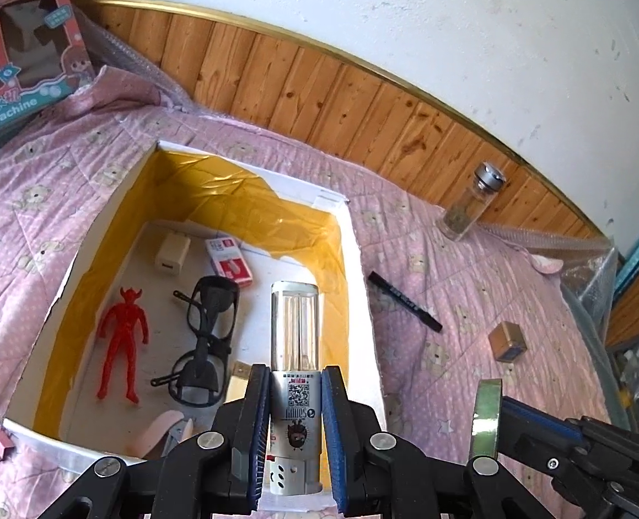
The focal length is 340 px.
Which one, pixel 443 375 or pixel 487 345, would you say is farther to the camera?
pixel 487 345

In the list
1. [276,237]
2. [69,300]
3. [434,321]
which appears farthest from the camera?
[434,321]

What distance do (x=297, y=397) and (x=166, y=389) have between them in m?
0.212

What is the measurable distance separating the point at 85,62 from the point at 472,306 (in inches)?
33.78

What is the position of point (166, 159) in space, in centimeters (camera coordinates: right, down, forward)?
(-16.2, -11.1, 33.0)

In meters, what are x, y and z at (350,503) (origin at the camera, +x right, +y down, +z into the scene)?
(0.008, 0.053, 0.061)

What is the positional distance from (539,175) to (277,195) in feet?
2.506

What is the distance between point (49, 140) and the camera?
401mm

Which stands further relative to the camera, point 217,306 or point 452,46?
point 452,46

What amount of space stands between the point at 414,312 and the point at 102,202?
464mm

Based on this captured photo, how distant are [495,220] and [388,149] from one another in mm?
378

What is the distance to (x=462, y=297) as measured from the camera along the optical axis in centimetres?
57.7

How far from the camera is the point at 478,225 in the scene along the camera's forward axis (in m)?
0.867

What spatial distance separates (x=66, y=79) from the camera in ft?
1.393

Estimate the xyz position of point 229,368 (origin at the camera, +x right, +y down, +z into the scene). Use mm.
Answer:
(-86, 104, 307)

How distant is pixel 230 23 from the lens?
54.7cm

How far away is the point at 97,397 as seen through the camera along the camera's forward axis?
0.746ft

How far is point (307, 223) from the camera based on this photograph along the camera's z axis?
40.4cm

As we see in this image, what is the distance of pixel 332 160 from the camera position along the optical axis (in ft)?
2.422

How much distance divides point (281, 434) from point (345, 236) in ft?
0.852

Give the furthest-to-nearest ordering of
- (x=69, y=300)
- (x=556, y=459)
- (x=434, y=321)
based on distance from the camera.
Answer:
(x=434, y=321) → (x=69, y=300) → (x=556, y=459)

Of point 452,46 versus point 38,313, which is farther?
point 452,46

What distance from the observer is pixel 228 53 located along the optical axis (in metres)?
0.591
